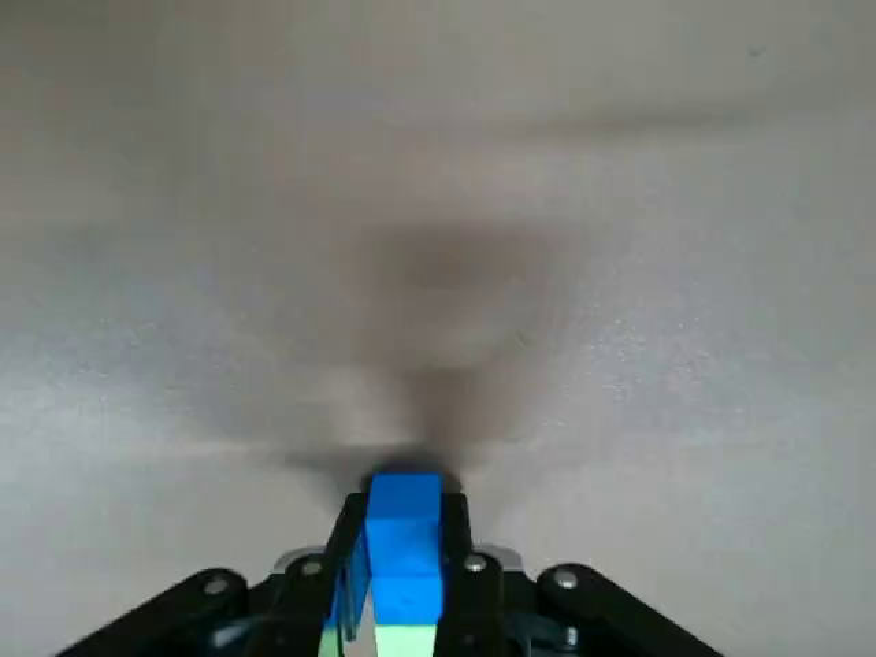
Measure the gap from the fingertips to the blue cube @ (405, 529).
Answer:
Roughly 24 millimetres.
